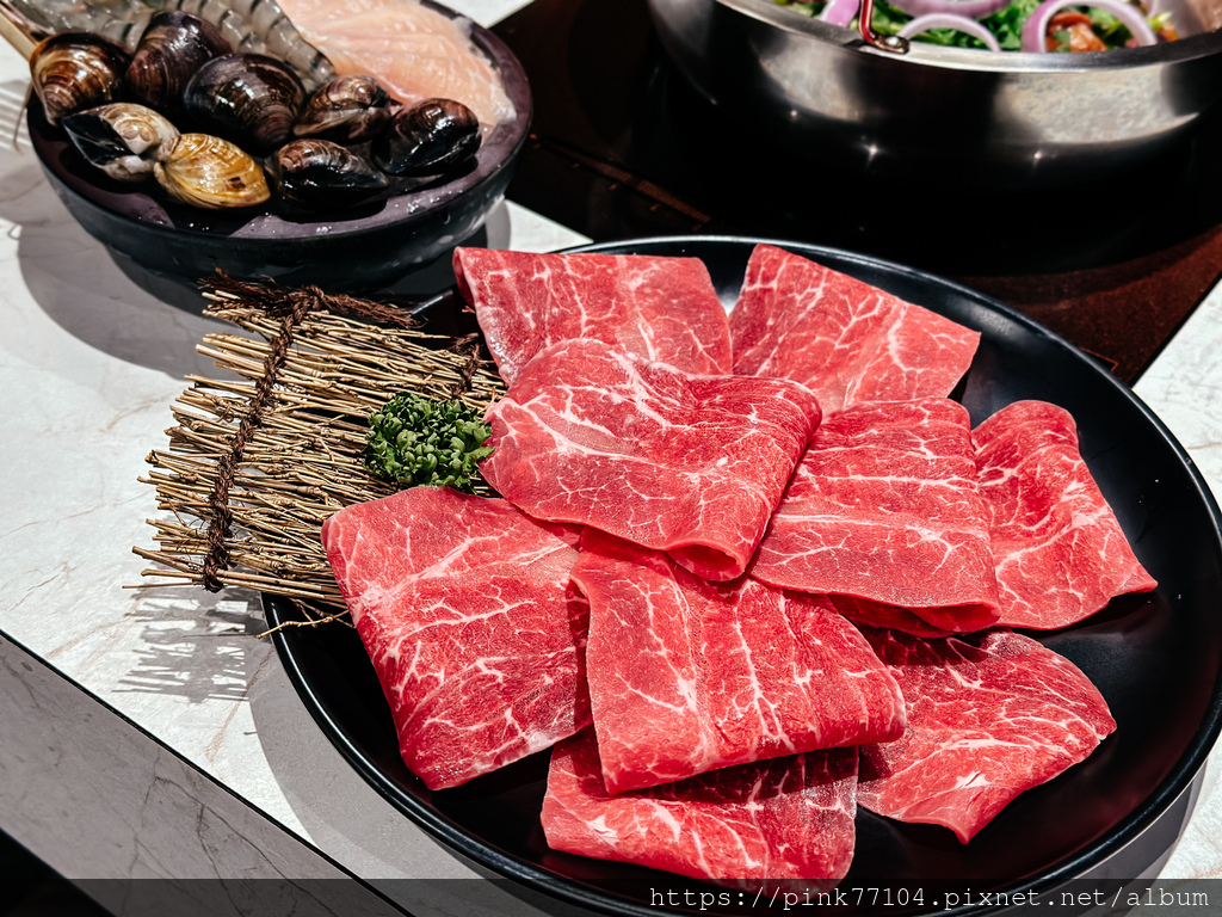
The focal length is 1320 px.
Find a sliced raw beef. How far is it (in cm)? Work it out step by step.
Location: (649, 451)
Endpoints: (493, 424), (788, 475)
Apparent size = sqrt((788 - 493)^2 + (475 - 424)^2) = 299 px
Physical size ≈ 10.0 cm
Depth = focal length * physical size / apparent size = 1320 * 10.0 / 299 = 44.1 cm
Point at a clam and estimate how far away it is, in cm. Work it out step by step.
Location: (246, 100)
Endpoints: (186, 88), (300, 111)
Apparent size = sqrt((300 - 186)^2 + (111 - 88)^2) = 116 px
Physical size ≈ 4.4 cm
Depth = focal length * physical size / apparent size = 1320 * 4.4 / 116 = 50.1 cm
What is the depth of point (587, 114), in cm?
67.5
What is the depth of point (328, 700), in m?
0.396
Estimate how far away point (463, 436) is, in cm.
44.3
